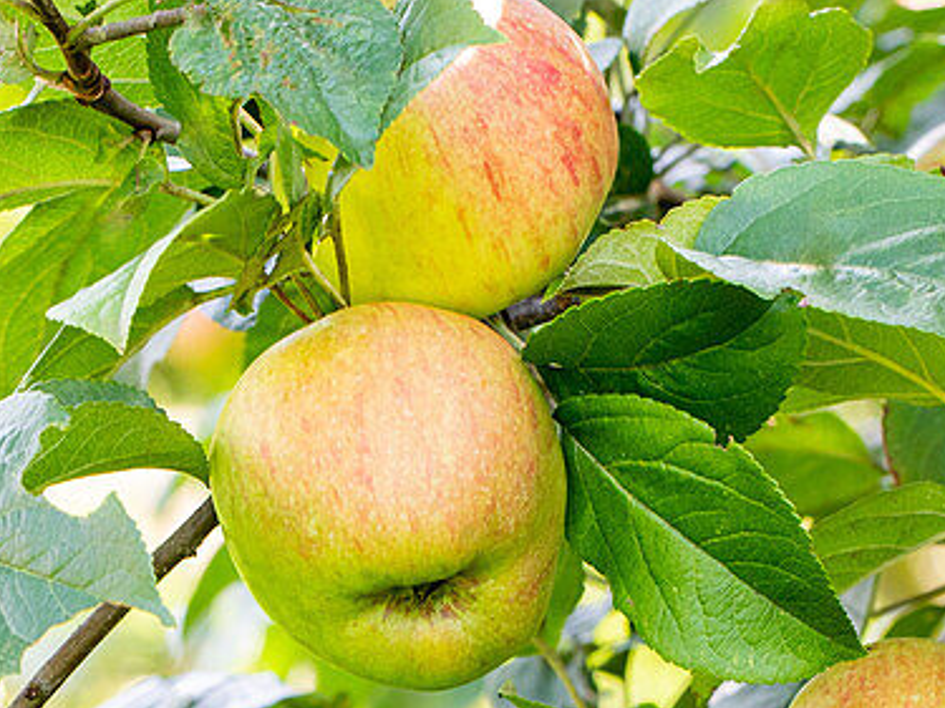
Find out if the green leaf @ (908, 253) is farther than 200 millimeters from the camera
Yes
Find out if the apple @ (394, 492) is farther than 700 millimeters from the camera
No
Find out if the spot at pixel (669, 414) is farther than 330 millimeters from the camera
Yes
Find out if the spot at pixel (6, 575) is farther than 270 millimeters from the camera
Yes
